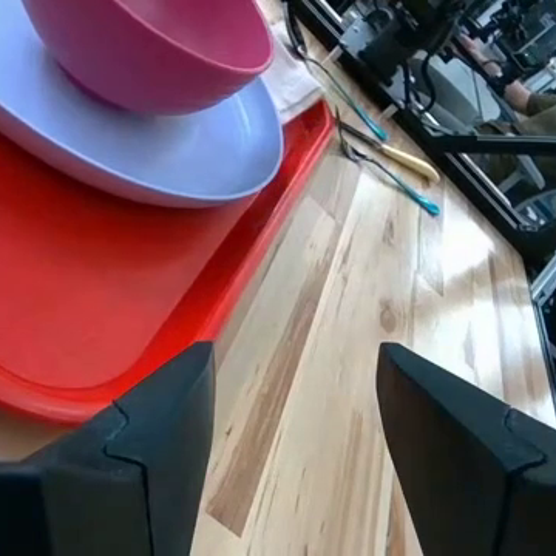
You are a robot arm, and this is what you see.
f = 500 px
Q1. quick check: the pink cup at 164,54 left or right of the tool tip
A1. The lateral correction needed for the pink cup at 164,54 is to the left.

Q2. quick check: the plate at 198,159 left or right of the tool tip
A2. The lateral correction needed for the plate at 198,159 is to the left.

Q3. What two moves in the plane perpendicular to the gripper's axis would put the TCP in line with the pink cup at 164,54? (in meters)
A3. The in-plane displacement from the gripper axis to the pink cup at 164,54 amounts to 0.054 m to the left and 0.076 m up.

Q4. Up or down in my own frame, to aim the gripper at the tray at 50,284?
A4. In the end effector's frame, the vertical direction toward the tray at 50,284 is down.

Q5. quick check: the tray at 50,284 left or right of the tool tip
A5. The lateral correction needed for the tray at 50,284 is to the left.

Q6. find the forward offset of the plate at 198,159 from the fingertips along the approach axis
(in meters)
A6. Looking down the gripper's axis, the fingertips are behind the plate at 198,159 by 0.237 m.

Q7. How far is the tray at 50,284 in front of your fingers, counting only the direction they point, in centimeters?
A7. The approach-axis offset between the TCP and the tray at 50,284 is 10.8 cm.

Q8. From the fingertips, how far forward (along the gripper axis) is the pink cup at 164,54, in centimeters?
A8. Ignoring sideways offset, the pink cup at 164,54 is ahead of the fingertips along the gripper's axis by 15.5 cm.

